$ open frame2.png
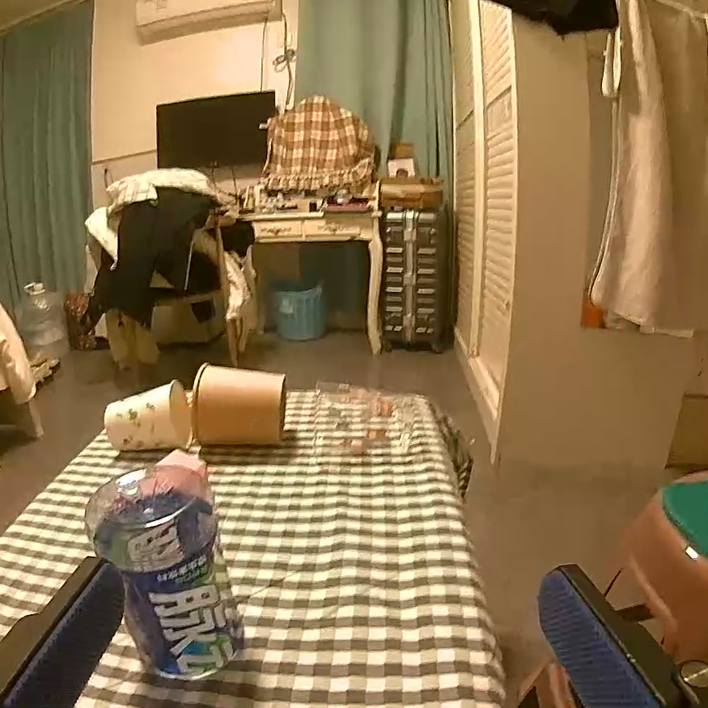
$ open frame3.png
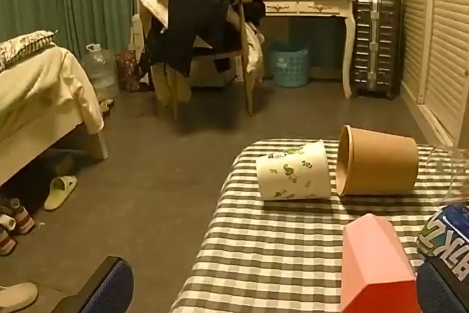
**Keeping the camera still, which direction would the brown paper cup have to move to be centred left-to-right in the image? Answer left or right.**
left

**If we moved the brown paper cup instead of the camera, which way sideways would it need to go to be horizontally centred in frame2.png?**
right

